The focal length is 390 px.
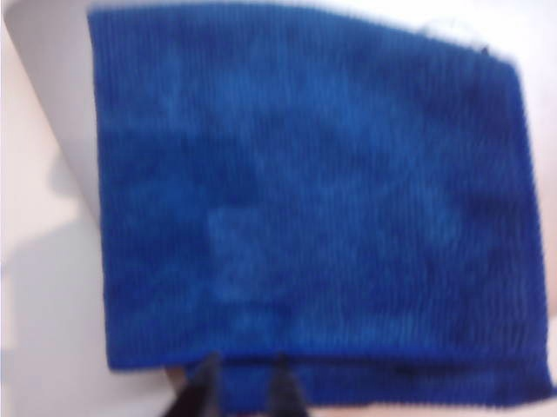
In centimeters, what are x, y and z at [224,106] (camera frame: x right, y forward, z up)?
(-2.2, 14.3, 3.8)

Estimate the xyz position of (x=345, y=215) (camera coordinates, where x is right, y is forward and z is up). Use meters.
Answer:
(0.021, 0.139, -0.002)

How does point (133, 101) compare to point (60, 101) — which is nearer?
point (133, 101)

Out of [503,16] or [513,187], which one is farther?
[503,16]

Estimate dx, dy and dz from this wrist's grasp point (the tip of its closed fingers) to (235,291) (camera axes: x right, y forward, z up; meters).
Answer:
(-0.009, 0.049, 0.008)

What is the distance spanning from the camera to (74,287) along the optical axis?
0.184 metres

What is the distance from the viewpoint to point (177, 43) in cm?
14.5

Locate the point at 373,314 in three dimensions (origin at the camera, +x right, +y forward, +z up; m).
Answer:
(0.031, 0.138, -0.037)

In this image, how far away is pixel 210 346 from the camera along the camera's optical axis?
0.140 m

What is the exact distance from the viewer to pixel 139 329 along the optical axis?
0.137 meters

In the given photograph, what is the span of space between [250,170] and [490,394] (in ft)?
0.375

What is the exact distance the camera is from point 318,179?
14.0cm

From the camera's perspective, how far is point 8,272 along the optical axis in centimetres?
18.5

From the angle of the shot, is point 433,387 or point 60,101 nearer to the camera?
point 433,387

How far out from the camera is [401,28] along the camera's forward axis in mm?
138

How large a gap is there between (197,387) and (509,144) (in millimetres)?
117

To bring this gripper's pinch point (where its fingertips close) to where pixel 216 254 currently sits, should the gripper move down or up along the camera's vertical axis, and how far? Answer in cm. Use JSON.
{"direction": "up", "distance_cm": 2.1}

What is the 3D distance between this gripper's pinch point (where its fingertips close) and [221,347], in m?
0.050

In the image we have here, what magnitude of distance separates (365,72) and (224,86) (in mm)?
51

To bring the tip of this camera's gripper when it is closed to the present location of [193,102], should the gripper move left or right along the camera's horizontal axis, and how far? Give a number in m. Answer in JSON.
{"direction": "left", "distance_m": 0.024}

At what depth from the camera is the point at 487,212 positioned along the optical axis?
12.8 cm

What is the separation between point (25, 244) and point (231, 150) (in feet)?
0.386

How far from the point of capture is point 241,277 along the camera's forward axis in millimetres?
145

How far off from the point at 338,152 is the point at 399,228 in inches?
1.31

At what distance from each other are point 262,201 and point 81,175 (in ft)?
0.287
